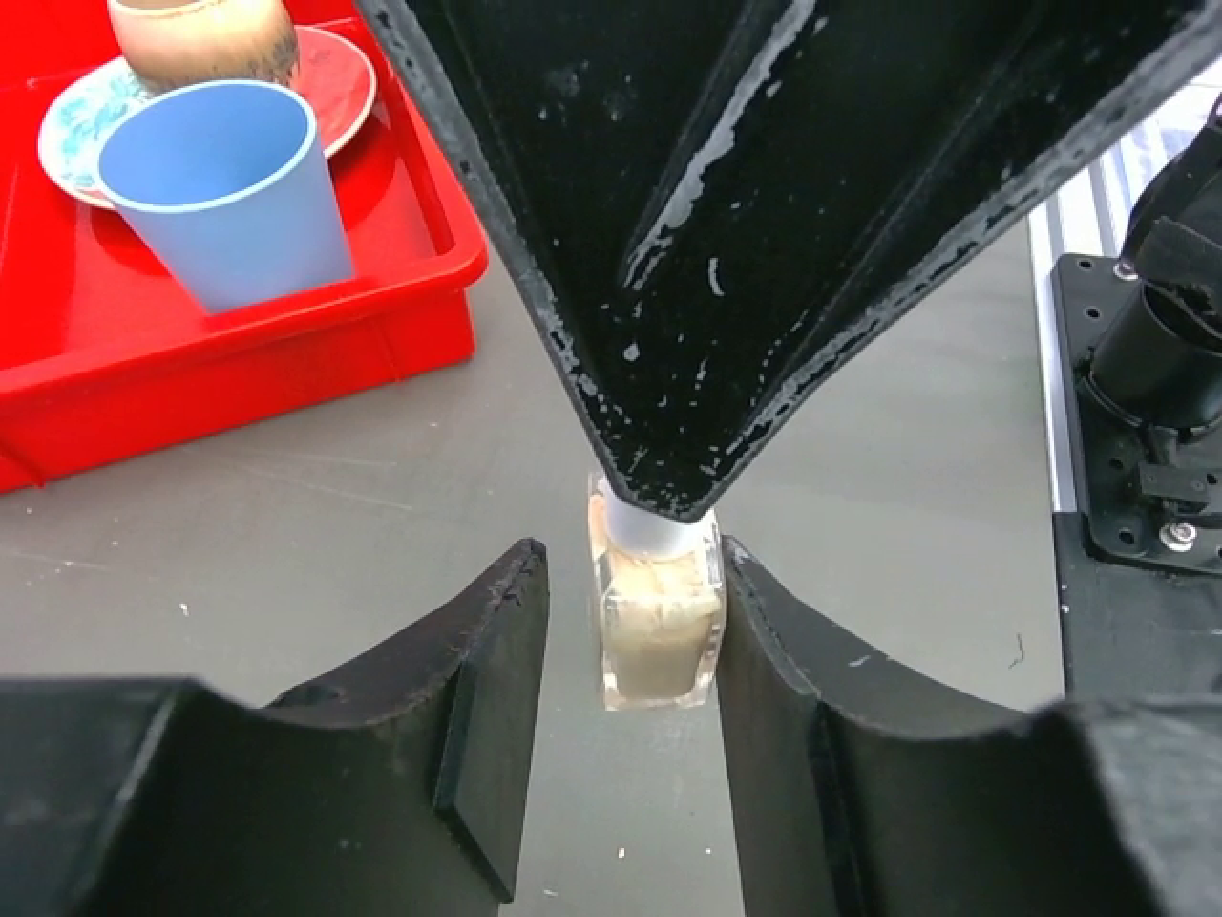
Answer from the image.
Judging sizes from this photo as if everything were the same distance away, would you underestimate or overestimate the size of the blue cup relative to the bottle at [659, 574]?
Underestimate
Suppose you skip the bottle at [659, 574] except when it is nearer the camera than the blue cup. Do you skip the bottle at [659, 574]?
No
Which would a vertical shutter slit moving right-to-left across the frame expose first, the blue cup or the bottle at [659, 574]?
The bottle
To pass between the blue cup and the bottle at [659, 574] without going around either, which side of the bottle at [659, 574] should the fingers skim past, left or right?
Left
